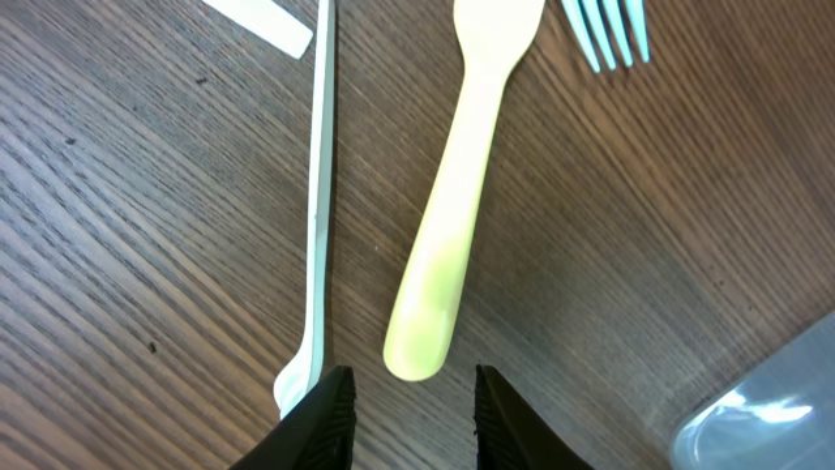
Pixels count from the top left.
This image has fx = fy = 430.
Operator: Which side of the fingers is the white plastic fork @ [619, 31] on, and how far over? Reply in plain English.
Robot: 0.062 m right or so.
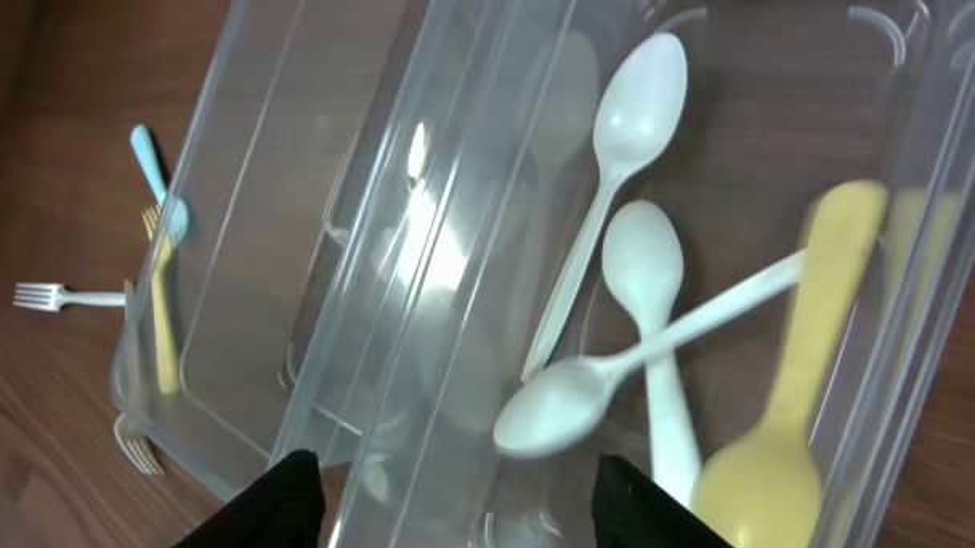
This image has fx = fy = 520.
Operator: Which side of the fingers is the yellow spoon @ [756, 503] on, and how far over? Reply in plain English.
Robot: 0.102 m right or so.
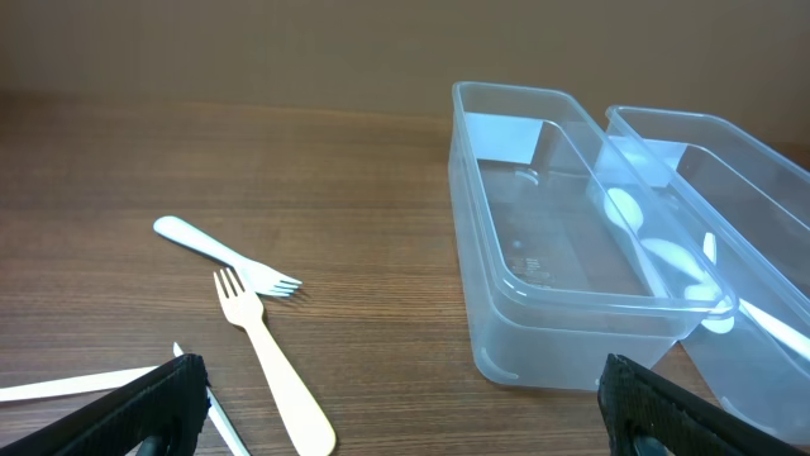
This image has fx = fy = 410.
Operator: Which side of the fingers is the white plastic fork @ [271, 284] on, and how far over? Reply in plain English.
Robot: 0.104 m left or so.
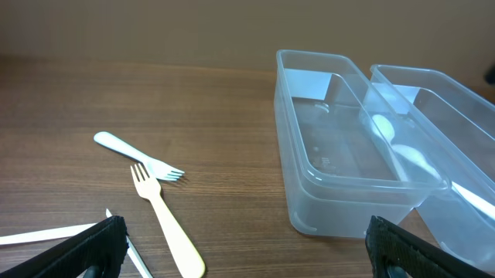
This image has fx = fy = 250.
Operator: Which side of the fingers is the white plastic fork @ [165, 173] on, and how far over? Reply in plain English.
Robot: 0.104 m left or so.
